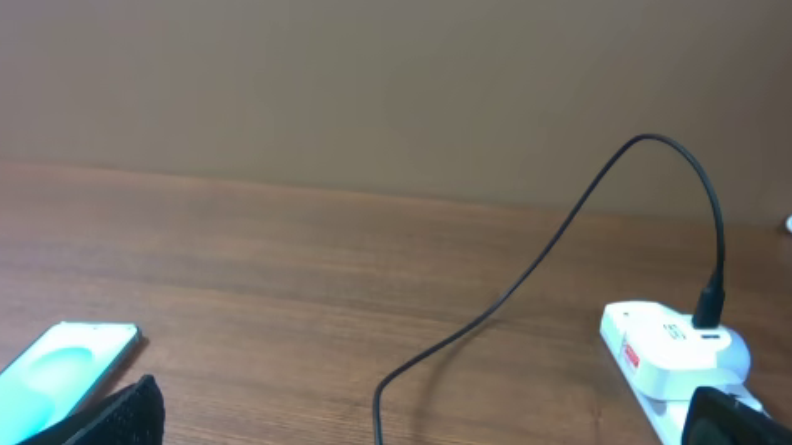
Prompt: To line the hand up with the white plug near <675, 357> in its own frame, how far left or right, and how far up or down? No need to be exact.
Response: Right 142 mm and down 132 mm

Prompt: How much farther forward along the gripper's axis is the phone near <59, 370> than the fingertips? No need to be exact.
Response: 201 mm

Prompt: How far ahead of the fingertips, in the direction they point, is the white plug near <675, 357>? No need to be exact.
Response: 175 mm

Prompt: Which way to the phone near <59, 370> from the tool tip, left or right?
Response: Left

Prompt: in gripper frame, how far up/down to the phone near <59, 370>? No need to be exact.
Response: Down 167 mm

